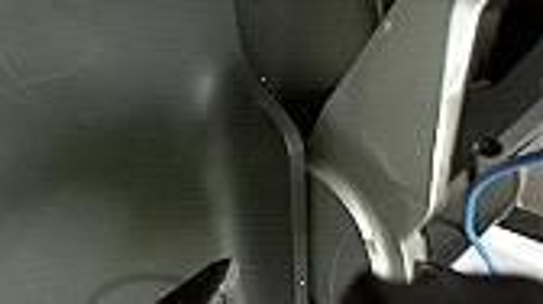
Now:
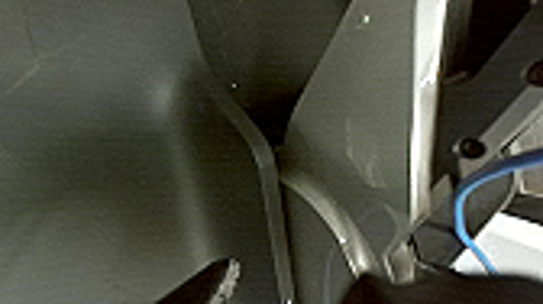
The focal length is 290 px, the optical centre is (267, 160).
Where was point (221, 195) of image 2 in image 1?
[249, 179]
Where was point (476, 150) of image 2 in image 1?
[493, 149]
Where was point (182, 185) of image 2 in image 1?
[213, 168]
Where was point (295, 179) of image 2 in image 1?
[321, 168]
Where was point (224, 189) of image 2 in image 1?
[253, 173]
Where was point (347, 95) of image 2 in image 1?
[378, 93]
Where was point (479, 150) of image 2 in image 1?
[496, 149]
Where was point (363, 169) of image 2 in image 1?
[388, 161]
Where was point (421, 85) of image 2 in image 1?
[450, 87]
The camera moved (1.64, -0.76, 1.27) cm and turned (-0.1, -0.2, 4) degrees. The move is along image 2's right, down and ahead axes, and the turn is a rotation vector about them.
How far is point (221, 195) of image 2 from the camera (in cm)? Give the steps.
In image 1: (249, 179)
Lens distortion: small
Corrected for the turn = (249, 179) rotated by (0.1, 0.2, -4) degrees = (251, 180)
Disparity in x = 251 − 221 = 30 px
Pixels from centre = 251 − 267 = -16 px
Depth = (focal length × move right − pixels from centre × move ahead) / disparity = (290 × 1.64 − (-16) × 1.27) / 30 = (475.6 − (-20.32)) / 30 = 495.92 / 30 = 16.5 cm
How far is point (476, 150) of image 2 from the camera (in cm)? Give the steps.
In image 1: (493, 149)
Lens distortion: small
Corrected for the turn = (493, 149) rotated by (0.1, 0.2, -4) degrees = (493, 133)
Disparity in x = 493 − 476 = 17 px
Pixels from centre = 493 − 267 = 226 px
Depth = (focal length × move right − pixels from centre × move ahead) / disparity = (290 × 1.64 − 226 × 1.27) / 17 = (475.6 − 287.02) / 17 = 188.58 / 17 = 11.1 cm
